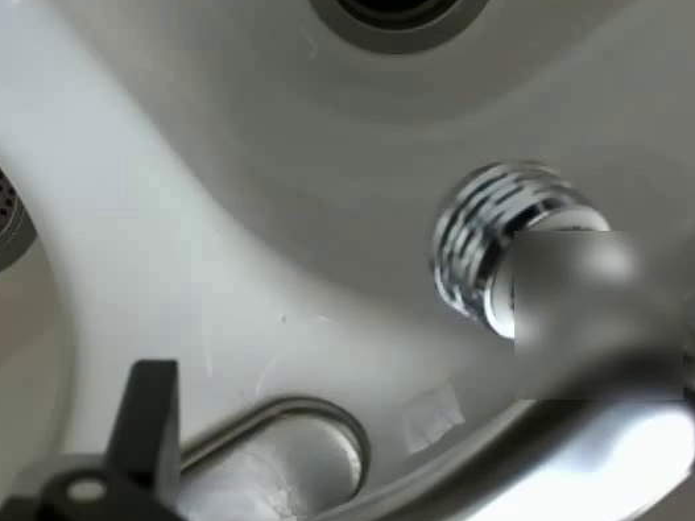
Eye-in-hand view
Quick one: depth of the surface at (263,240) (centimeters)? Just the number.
35.6
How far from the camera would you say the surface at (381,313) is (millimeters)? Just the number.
362
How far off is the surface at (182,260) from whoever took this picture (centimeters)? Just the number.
34.7
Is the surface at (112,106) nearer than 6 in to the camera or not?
no
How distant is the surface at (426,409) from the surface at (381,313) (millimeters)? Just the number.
41
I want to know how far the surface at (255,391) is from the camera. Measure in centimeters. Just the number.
36.1
